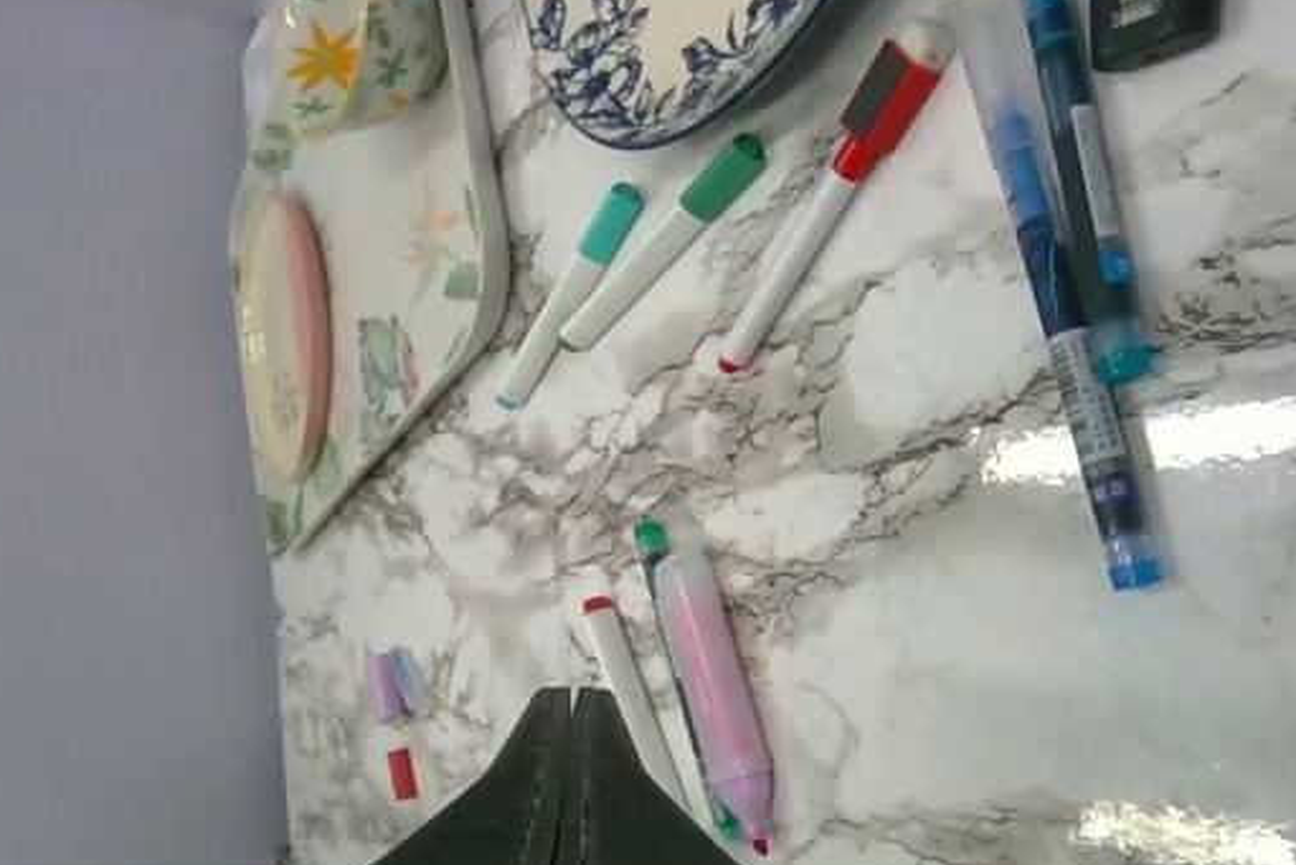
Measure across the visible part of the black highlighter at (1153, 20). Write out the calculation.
True size ≈ 2.4 cm
Opposite edges: (1091, 20), (1218, 20)
Size in the image = 1218 - 1091 = 127 px
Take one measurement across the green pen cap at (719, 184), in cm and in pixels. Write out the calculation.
True size ≈ 3.2 cm
Opposite edges: (691, 214), (762, 142)
Size in the image = sqrt((762 - 691)^2 + (214 - 142)^2) = 101 px
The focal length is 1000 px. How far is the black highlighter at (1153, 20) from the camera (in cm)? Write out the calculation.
Depth = focal length * true size / size in the image = 1000 * 2.4 / 127 = 18.9 cm
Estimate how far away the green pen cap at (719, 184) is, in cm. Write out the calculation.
Depth = focal length * true size / size in the image = 1000 * 3.2 / 101 = 31.7 cm
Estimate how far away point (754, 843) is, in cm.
31.8
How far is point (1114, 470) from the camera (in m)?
0.211
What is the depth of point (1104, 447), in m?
0.212
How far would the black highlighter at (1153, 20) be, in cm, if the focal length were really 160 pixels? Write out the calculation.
Depth = focal length * true size / size in the image = 160 * 2.4 / 127 = 3.0 cm
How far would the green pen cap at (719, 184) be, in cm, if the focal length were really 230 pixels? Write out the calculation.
Depth = focal length * true size / size in the image = 230 * 3.2 / 101 = 7.3 cm
